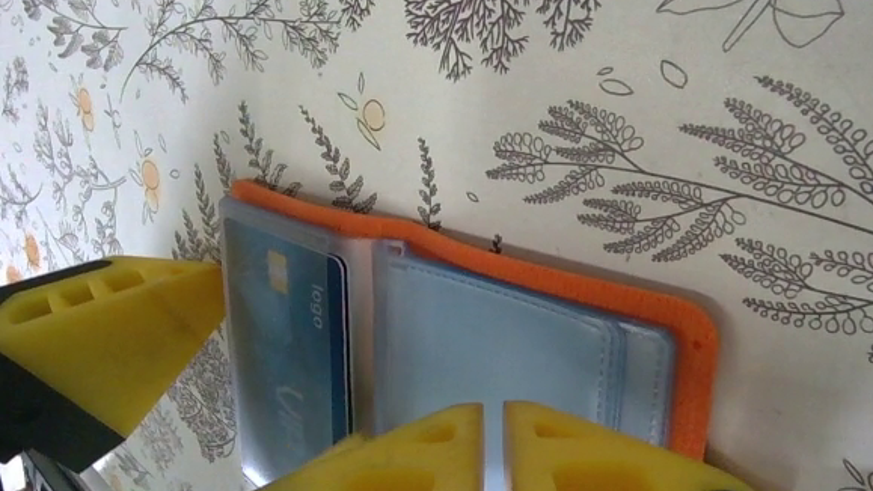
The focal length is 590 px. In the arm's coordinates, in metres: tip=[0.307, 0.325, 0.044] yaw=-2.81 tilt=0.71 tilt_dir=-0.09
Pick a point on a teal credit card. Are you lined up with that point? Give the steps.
Teal credit card: at (287, 285)
Spot straight below the gripper: (567, 377)
Gap right in the image ≈ -0.081 m
Gap up in the image ≈ 0.005 m
Image right, in the arm's axes = (cos(yaw), sin(yaw)) = (cos(-2.81), sin(-2.81)) = (-0.946, -0.326)
Image up, in the arm's axes = (-sin(yaw), cos(yaw)) = (0.326, -0.946)
Move = gap right × image right + gap up × image up = -0.081 × (-0.946, -0.326) + 0.005 × (0.326, -0.946) = (0.078, 0.022) m
Target = tip + move = (0.307, 0.325) + (0.078, 0.022) = (0.385, 0.347) m
Distance to move = √(0.078² + 0.022²) = 0.081 m
Lined up (within 0.02 m)? 0.081 ≥ 0.02, so no
